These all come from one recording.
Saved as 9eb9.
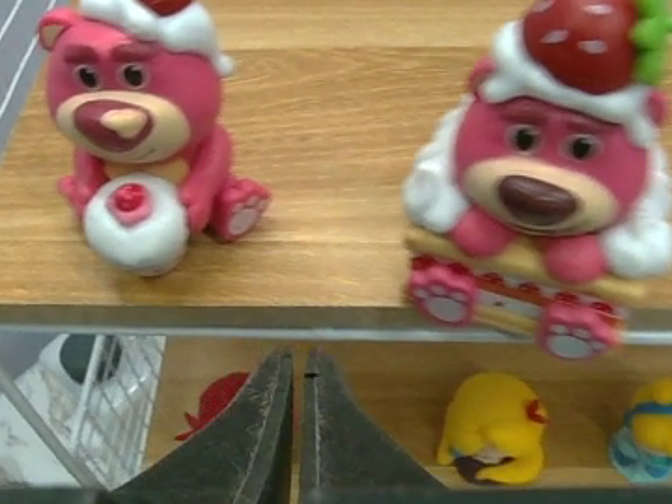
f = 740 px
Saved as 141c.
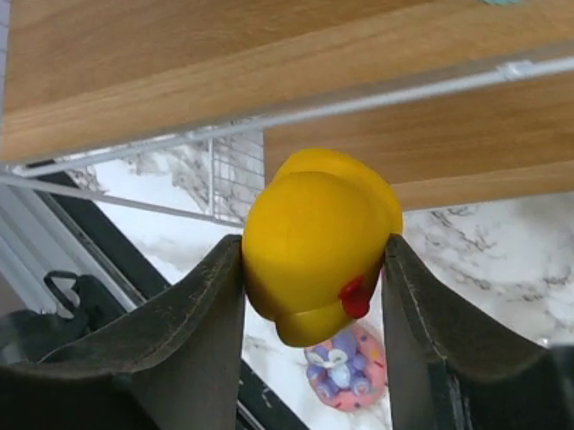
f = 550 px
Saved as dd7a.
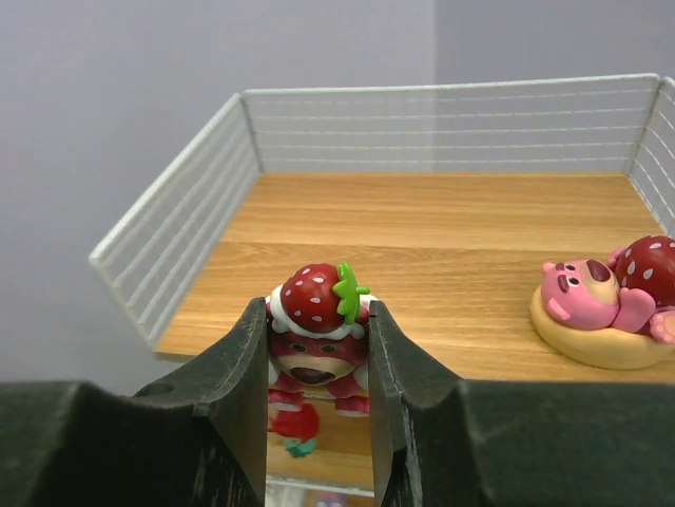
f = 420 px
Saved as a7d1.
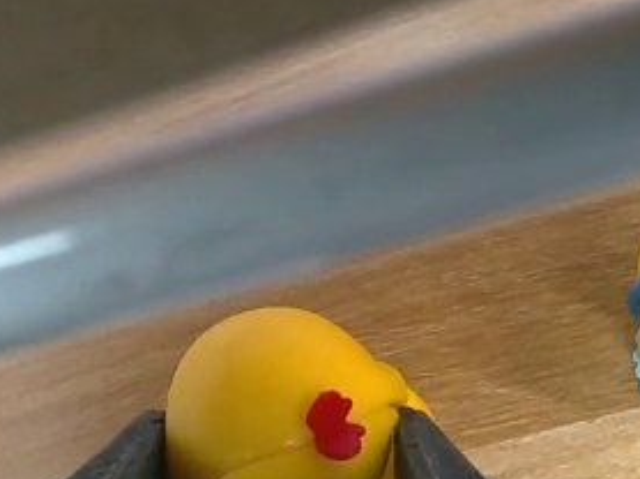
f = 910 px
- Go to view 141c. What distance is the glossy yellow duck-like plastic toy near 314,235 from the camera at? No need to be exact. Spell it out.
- thirteen centimetres
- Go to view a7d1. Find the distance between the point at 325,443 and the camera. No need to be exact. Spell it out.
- twelve centimetres
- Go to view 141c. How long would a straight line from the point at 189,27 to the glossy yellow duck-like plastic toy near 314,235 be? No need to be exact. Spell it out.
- twelve centimetres
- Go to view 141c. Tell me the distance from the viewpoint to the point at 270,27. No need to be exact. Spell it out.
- nineteen centimetres
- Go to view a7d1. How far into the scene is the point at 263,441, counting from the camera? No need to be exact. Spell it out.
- twelve centimetres
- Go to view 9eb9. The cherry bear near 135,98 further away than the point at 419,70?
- no
